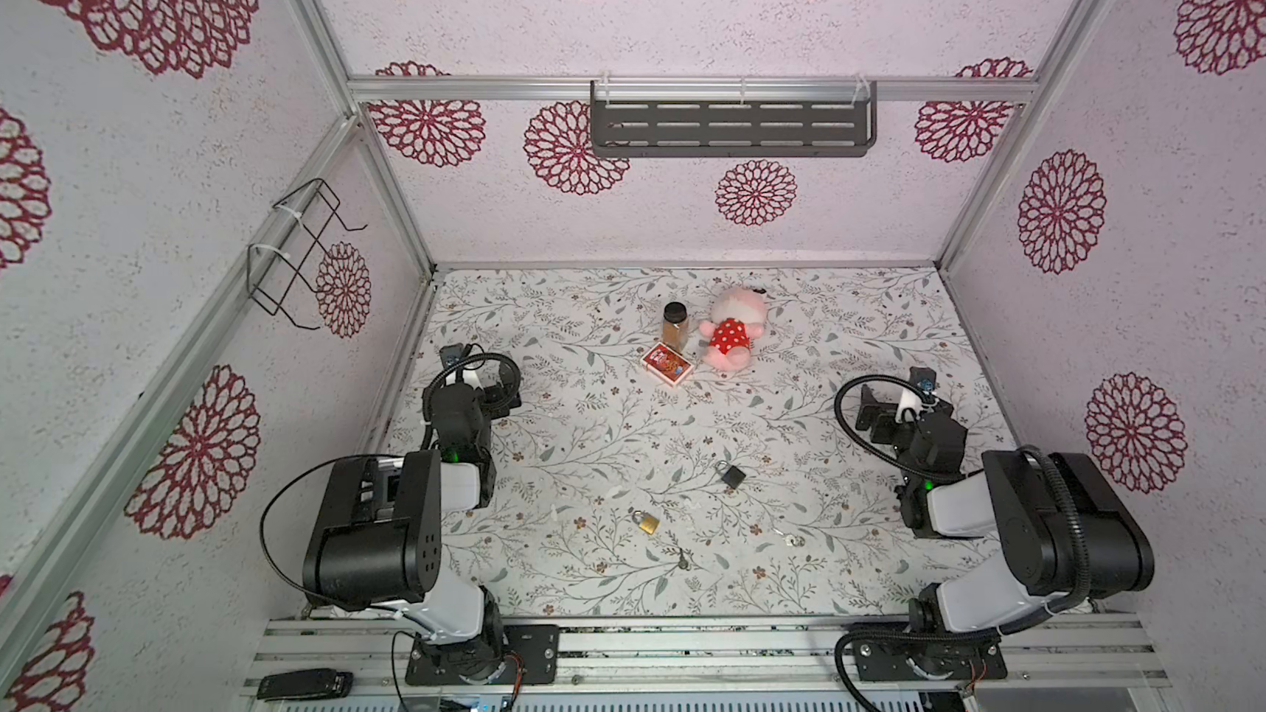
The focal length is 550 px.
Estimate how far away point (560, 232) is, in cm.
121.7
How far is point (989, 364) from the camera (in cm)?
112.9
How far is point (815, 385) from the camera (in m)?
1.042
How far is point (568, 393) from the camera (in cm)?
102.8
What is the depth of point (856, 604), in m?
0.799
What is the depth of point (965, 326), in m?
1.198
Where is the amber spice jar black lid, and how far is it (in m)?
(675, 323), 1.022 m
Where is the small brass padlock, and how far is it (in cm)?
(648, 522), 86.2 cm
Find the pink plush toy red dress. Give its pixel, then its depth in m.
(739, 317), 1.063 m
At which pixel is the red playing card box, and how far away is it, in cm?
(664, 360), 105.1 cm
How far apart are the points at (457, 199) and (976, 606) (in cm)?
109.5
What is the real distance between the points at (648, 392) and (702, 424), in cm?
12.1
